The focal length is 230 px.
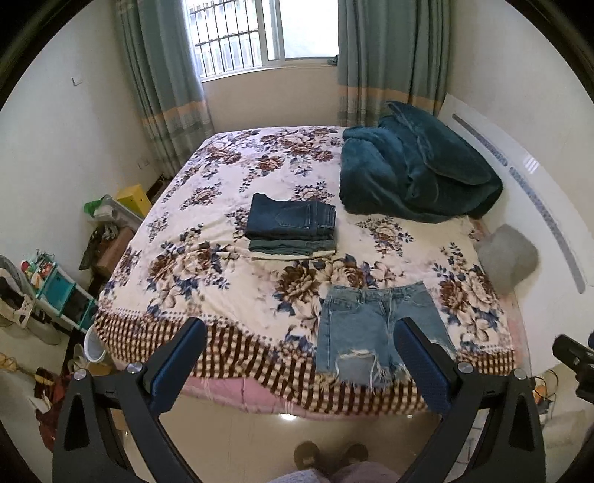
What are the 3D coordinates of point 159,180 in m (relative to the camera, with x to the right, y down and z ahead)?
(-1.670, -0.863, 2.277)

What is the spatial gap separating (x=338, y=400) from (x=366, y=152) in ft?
3.427

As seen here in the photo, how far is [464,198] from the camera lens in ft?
2.961

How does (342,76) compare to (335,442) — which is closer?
(335,442)

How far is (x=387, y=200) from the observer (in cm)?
94.8

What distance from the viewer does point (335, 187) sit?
44.65 inches

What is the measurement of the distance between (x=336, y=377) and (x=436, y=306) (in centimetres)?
44.8

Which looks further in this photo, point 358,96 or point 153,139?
point 153,139

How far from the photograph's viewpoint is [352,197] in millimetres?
982

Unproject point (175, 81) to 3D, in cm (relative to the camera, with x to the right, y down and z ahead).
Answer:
(-113.5, -157.9, 142.6)

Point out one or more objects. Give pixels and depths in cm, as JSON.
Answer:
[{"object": "bed", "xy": [230, 364], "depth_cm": 62.7}]

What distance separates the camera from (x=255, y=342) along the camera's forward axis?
0.679 meters

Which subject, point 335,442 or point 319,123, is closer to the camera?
point 335,442

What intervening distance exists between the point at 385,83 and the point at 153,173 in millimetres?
2581

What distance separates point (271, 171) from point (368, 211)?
2.042 feet

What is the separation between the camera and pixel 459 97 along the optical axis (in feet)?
3.601

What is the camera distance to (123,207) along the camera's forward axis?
1461mm

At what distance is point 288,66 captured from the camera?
4.720 feet
